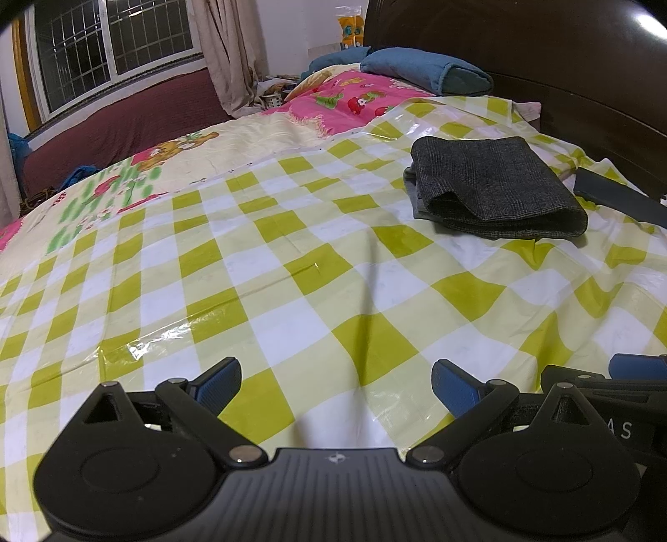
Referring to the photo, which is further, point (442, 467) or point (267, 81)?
point (267, 81)

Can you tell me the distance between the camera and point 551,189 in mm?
308

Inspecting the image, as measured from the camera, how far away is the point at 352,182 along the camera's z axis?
0.47 m

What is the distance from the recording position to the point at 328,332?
0.24m

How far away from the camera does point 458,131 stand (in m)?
0.54

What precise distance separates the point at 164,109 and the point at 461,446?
2188 mm

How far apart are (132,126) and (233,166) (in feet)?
5.28

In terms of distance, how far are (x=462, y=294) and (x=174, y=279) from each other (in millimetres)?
305

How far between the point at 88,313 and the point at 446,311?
40.2 centimetres

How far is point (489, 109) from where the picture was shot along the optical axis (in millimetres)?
578

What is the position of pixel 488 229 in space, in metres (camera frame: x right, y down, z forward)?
(0.178, -0.071, 0.331)

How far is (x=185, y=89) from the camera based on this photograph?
1.51 meters

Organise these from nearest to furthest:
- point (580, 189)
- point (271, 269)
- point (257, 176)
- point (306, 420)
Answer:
point (306, 420)
point (271, 269)
point (580, 189)
point (257, 176)

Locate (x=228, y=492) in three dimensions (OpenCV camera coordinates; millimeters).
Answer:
(-21, 39, 48)

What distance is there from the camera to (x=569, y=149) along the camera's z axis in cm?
49.0

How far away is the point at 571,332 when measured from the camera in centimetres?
20.5

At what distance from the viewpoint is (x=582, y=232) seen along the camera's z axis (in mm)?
281

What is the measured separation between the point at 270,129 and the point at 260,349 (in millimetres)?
679

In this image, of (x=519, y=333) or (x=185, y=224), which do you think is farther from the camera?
(x=185, y=224)

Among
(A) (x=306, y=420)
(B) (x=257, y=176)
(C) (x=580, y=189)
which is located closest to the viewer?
(A) (x=306, y=420)

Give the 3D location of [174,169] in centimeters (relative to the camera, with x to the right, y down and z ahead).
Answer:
(-38.6, -28.5, 62.8)

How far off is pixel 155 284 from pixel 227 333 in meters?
0.14

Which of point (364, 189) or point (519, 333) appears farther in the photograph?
point (364, 189)
